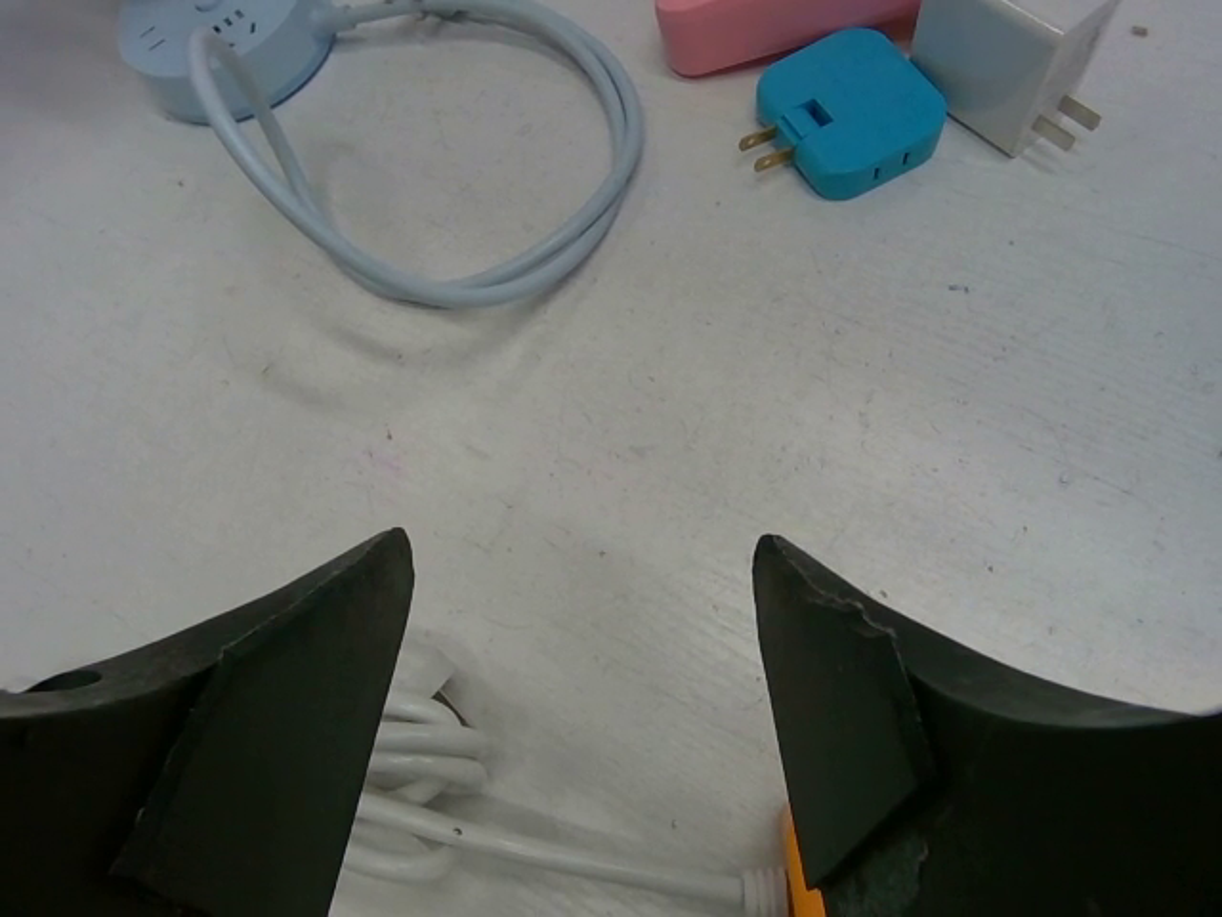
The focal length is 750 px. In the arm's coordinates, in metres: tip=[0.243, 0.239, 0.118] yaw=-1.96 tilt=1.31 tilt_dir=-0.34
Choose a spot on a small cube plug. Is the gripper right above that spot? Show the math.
Small cube plug: at (850, 113)
Going straight down, the gripper lands at: (650, 648)
Offset right in the picture ~ 0.084 m
Offset up in the picture ~ 0.196 m
Picture right, in the arm's axes = (cos(yaw), sin(yaw)) = (cos(-1.96), sin(-1.96)) = (-0.379, -0.925)
Picture up, in the arm's axes = (-sin(yaw), cos(yaw)) = (0.925, -0.379)
Move = offset right * picture right + offset up * picture up = 0.084 * (-0.379, -0.925) + 0.196 * (0.925, -0.379) = (0.149, -0.152) m
Target = tip + move = (0.243, 0.239) + (0.149, -0.152) = (0.392, 0.087) m
Distance to move = sqrt(0.149**2 + (-0.152)**2) = 0.213 m
Lined up (within 0.02 m)? 0.213 >= 0.02, so no
